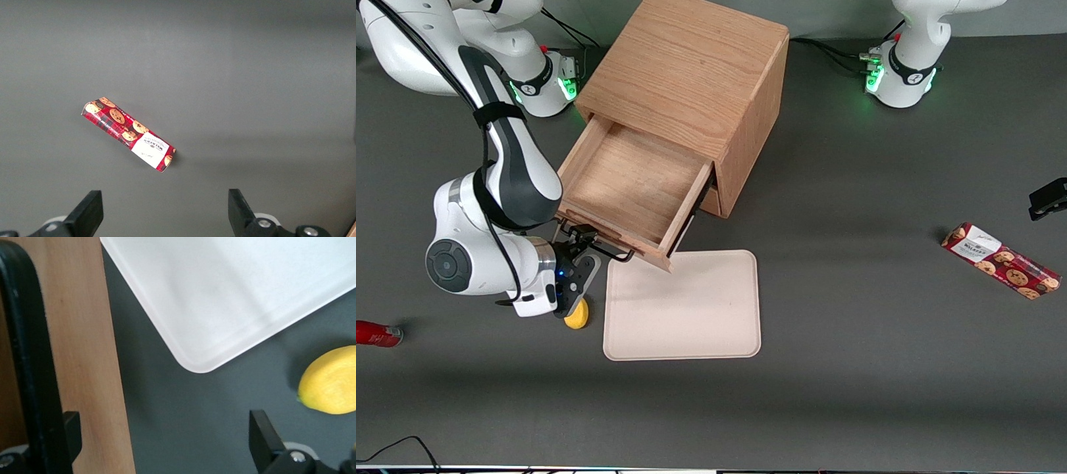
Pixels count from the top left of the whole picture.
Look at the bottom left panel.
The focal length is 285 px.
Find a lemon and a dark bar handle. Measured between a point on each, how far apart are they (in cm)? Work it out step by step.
Lemon: pixel (341, 380), depth ~ 27.2 cm
Dark bar handle: pixel (26, 353), depth ~ 9.8 cm
Gap across the image ~ 21.4 cm
Depth gap = 27.2 - 9.8 = 17.4 cm
Distance = sqrt(gap across the image**2 + depth gap**2) = sqrt(21.4**2 + 17.4**2) = 27.6 cm
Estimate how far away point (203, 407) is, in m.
0.37
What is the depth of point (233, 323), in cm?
33.6
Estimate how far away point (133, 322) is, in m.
0.38
